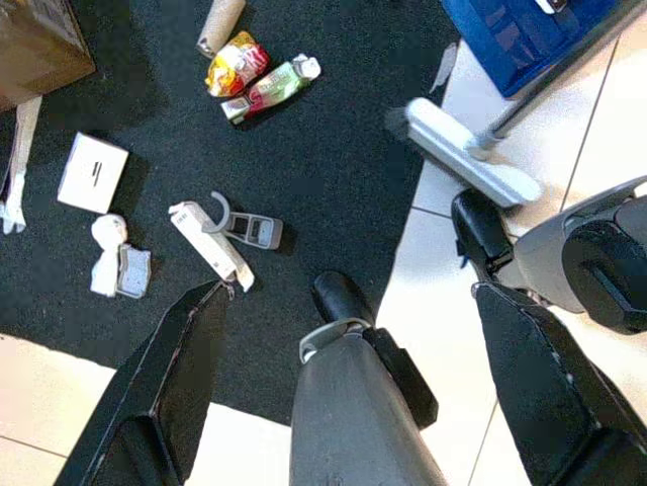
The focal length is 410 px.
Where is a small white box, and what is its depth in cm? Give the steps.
Pixel: (94, 172)
Edges: (80, 208), (103, 142)
Apparent size = √((103 − 80)² + (208 − 142)²) = 70 px
True size ≈ 10.4 cm
Depth = focal length × true size ÷ apparent size = 410 × 10.4 ÷ 70 = 60.9 cm
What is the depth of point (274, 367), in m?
0.674
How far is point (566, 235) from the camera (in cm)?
33.4
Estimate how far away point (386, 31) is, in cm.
61.1
